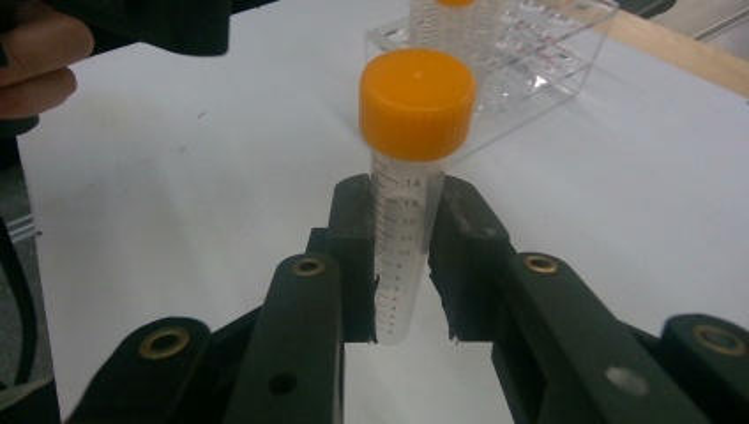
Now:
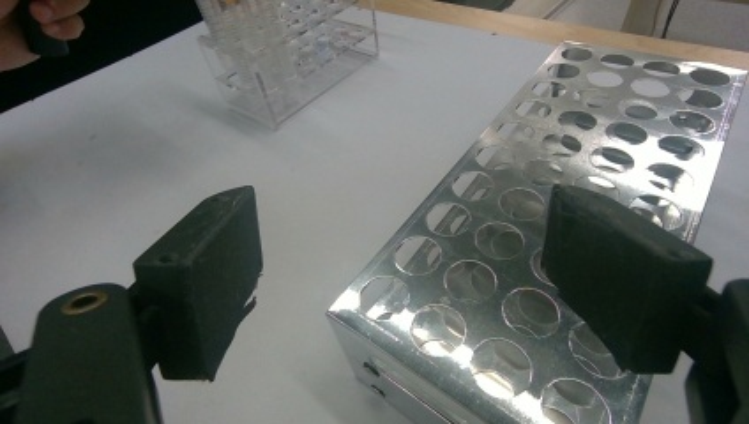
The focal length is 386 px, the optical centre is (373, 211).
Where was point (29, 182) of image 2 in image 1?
[122, 161]
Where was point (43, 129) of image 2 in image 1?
[148, 86]
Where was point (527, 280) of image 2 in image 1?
out of view
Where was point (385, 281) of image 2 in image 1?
out of view
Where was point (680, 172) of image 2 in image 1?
out of view
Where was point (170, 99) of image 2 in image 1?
[298, 85]
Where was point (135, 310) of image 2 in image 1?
on the gripper
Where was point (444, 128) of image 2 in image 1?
[679, 252]
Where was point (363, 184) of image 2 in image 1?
hidden
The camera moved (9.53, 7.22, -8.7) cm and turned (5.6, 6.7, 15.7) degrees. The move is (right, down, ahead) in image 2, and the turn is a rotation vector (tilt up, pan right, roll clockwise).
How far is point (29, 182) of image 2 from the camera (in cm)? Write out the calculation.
In image 1: (122, 161)
Lens distortion: small
With the camera's turn undone = (122, 161) rotated by (-5.6, -6.7, -15.7) degrees = (53, 278)
Parallax in y = 278 - 182 = 96 px
Pixels from centre = 278 - 211 = 67 px
Depth = (focal length * move down - pixels from centre * move ahead) / parallax = (386 * 7.22 - 67 * (-8.7)) / 96 = (2786.92 - (-582.9)) / 96 = 3369.82 / 96 = 35.1 cm
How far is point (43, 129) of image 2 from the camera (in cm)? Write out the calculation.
In image 1: (148, 86)
Lens distortion: small
With the camera's turn undone = (148, 86) rotated by (-5.6, -6.7, -15.7) degrees = (66, 193)
Parallax in y = 193 - 129 = 64 px
Pixels from centre = 193 - 211 = -18 px
Depth = (focal length * move down - pixels from centre * move ahead) / parallax = (386 * 7.22 - (-18) * (-8.7)) / 64 = (2786.92 - 156.6) / 64 = 2630.32 / 64 = 41.1 cm
